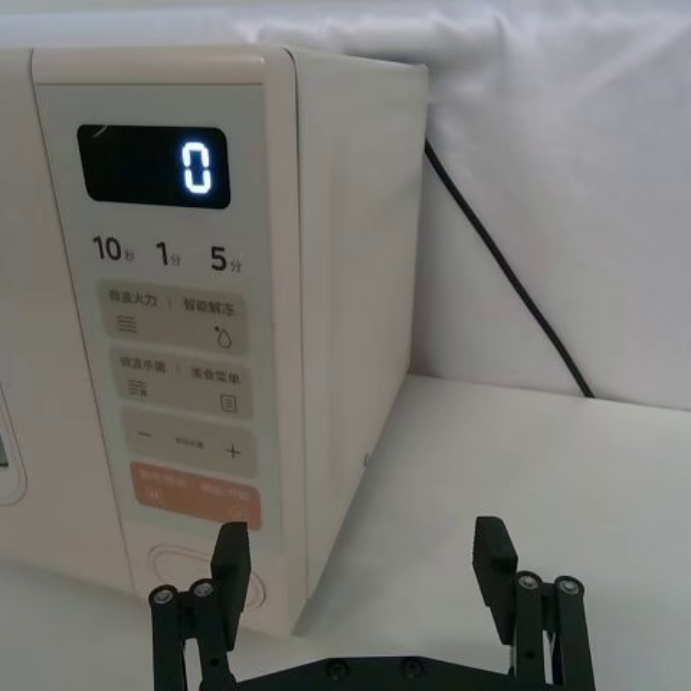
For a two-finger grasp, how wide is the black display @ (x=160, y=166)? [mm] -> 23
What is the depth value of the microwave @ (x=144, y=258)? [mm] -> 192
